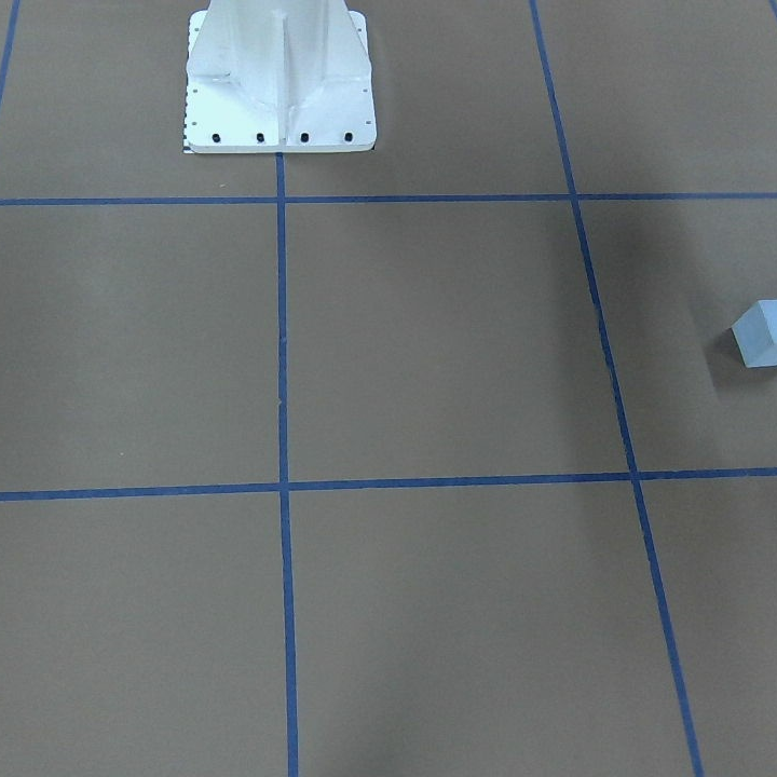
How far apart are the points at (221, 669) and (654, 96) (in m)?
1.001
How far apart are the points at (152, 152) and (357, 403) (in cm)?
46.0
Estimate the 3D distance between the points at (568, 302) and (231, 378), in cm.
43.9
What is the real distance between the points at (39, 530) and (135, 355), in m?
0.226
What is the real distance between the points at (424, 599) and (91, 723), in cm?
35.4
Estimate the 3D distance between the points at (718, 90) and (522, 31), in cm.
30.6
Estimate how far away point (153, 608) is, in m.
0.774
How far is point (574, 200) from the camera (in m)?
1.018
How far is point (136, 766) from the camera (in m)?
0.715
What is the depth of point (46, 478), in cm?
82.2
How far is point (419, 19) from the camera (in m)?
1.144
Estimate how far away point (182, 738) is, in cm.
72.4
